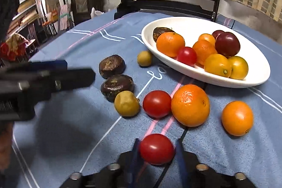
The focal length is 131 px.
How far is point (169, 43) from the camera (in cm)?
17.5
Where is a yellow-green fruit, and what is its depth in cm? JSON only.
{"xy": [127, 103], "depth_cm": 13.3}
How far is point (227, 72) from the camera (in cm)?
14.0
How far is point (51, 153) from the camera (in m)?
0.113
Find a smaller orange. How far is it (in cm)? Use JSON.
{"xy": [237, 118], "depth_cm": 11.4}
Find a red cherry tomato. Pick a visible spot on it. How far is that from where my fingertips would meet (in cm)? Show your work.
Where the fingertips would meet: pixel (159, 145), depth ≈ 12.9 cm
Red cherry tomato: pixel (156, 149), depth ≈ 10.1 cm
Ahead = object depth - fingertip depth = 10.1 - 12.9 = -2.8 cm
Right of the fingertips ≈ -0.2 cm
Down from the fingertips ≈ -0.5 cm
Distance = √(ahead² + right² + down²) = √((-2.8)² + (-0.2)² + (-0.5)²) = 2.9 cm
